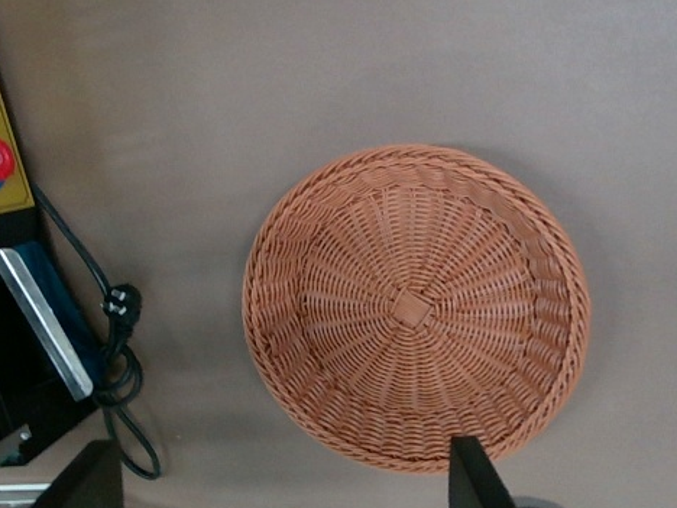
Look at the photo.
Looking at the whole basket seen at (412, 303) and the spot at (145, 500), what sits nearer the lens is the whole basket seen at (412, 303).
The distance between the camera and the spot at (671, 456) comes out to 50 cm.
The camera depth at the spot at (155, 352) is 61 cm.
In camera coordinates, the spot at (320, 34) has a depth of 49 cm.
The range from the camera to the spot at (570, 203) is 47 cm.
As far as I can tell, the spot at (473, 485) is 12 cm from the camera.
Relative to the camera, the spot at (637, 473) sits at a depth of 52 cm.
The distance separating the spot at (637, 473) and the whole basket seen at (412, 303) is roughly 27 cm.
